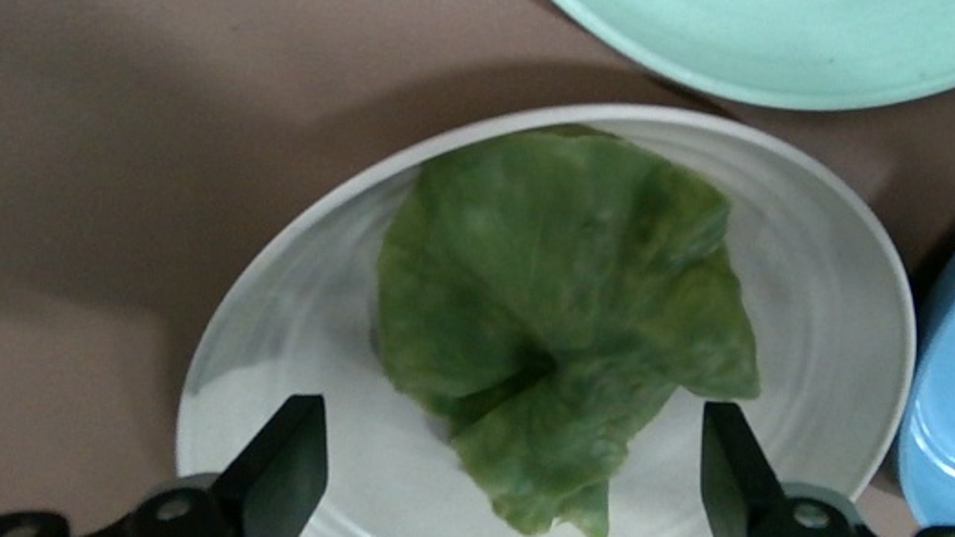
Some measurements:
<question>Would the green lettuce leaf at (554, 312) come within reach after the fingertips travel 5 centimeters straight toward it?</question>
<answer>yes</answer>
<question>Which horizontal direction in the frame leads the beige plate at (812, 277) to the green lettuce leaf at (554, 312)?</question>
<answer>left</answer>
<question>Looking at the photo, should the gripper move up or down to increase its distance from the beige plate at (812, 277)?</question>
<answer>down</answer>
